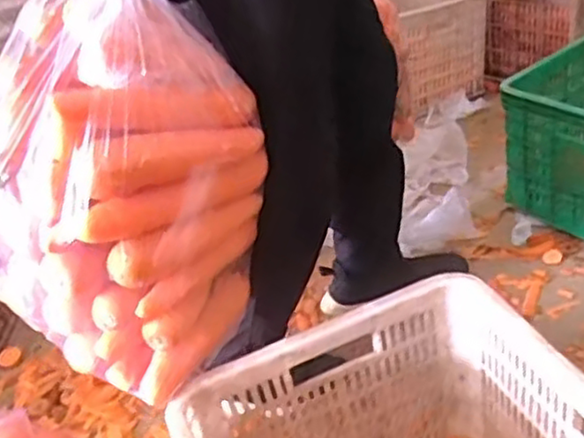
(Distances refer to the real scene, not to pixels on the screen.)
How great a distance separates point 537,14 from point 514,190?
69.2 centimetres

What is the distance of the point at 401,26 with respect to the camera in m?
1.75

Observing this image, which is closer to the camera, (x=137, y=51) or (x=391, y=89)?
(x=137, y=51)

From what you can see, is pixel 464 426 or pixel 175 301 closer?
pixel 175 301

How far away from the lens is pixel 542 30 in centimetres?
179.2

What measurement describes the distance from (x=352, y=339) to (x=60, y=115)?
0.36 metres

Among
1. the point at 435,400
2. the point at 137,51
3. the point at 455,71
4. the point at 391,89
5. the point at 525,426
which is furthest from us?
the point at 455,71

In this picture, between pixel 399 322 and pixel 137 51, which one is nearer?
pixel 137 51

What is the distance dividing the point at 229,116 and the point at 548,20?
1.38 metres

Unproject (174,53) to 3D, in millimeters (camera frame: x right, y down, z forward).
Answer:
(-103, -146, 635)

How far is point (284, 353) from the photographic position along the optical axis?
2.341ft

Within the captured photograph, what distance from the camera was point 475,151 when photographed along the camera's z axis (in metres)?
1.57

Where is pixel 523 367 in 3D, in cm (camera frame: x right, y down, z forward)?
(23.5, 15.1, 67.8)

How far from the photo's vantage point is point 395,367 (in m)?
0.78

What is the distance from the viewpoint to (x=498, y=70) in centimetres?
197.1

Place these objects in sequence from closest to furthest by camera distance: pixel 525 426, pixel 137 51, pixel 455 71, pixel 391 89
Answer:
1. pixel 137 51
2. pixel 525 426
3. pixel 391 89
4. pixel 455 71

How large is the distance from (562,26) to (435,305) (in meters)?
1.27

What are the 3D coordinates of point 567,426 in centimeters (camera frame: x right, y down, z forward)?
(26.3, 19.8, 63.0)

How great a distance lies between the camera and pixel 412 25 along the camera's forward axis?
1.76 m

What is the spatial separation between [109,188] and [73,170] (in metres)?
0.03

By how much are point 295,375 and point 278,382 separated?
0.02 metres

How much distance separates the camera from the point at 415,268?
1.17 meters

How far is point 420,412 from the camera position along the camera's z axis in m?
0.83
